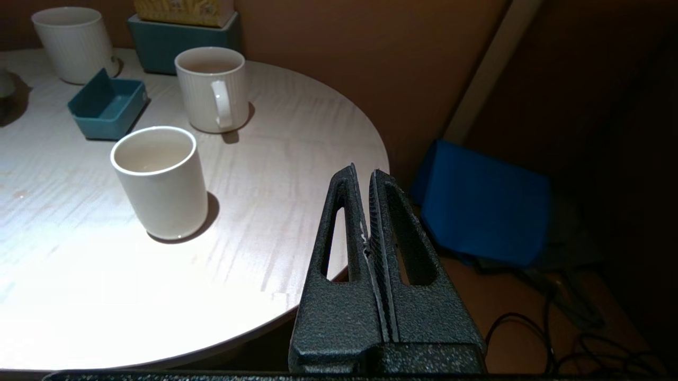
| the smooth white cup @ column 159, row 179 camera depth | 298 mm. |
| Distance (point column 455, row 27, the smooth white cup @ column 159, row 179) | 640 mm. |
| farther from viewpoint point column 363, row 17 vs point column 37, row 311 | Point column 363, row 17. |
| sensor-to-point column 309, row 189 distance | 444 mm. |
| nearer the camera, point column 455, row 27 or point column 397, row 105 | Point column 455, row 27. |
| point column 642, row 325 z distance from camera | 681 mm. |
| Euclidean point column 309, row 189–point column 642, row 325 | 747 mm. |
